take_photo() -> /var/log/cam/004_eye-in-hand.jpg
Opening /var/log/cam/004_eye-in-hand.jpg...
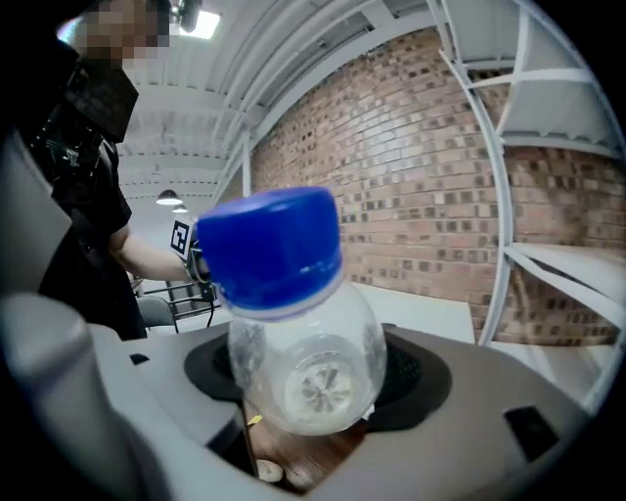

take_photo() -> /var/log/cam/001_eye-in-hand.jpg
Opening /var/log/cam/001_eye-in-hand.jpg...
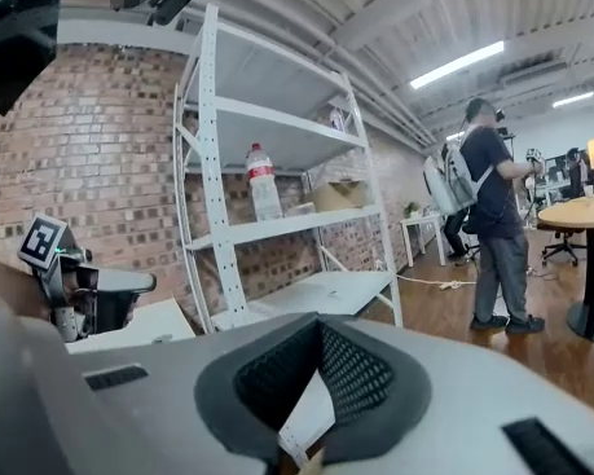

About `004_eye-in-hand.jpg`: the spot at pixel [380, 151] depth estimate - 0.68 metres.
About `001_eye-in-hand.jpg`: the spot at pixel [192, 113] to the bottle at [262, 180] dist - 0.86 metres.
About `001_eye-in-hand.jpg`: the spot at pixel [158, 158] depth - 0.92 metres.
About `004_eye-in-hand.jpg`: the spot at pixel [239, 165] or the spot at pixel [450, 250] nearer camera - The spot at pixel [450, 250].
